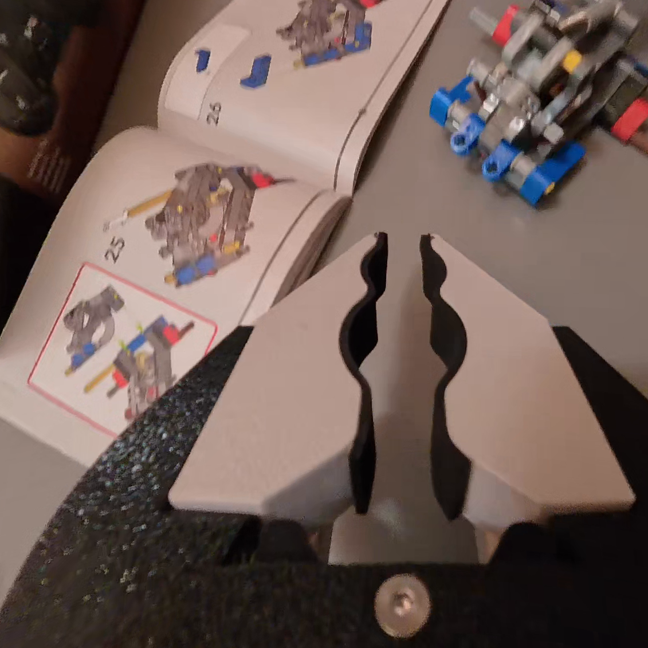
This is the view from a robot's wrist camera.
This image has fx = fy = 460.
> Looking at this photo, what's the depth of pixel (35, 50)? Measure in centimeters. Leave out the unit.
20.4
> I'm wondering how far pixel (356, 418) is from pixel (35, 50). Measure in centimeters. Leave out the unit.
21.5
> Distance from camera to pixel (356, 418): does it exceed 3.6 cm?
yes
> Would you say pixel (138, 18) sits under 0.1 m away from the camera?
no
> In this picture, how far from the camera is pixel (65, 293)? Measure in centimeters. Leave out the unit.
20.4
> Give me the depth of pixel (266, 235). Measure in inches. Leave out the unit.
7.1
